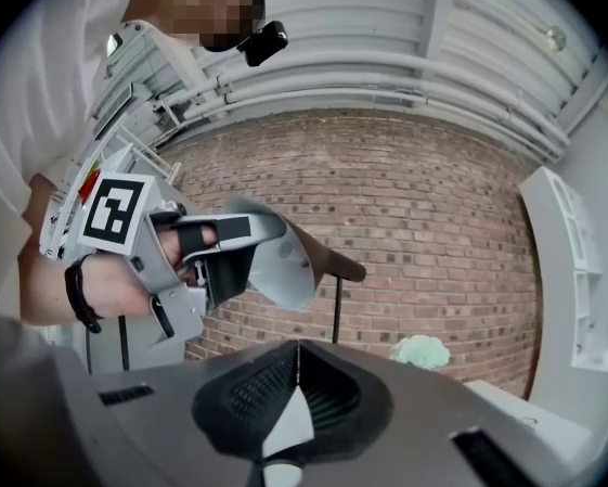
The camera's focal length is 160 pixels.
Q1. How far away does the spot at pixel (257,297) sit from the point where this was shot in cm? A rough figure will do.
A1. About 74 cm from the camera.

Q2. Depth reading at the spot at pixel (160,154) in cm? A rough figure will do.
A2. About 145 cm from the camera.

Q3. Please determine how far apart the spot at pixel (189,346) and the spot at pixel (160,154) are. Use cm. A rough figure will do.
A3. Roughly 210 cm.

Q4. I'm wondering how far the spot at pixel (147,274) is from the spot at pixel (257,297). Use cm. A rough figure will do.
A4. My estimate is 70 cm.

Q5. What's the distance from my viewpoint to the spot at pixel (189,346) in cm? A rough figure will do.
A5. It's roughly 70 cm from the lens.

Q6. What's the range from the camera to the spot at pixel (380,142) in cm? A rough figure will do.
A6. It's 95 cm away.

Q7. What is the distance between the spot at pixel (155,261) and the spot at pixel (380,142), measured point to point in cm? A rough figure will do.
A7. Somewhere around 126 cm.

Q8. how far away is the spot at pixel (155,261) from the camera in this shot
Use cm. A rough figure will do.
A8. Its depth is about 9 cm.

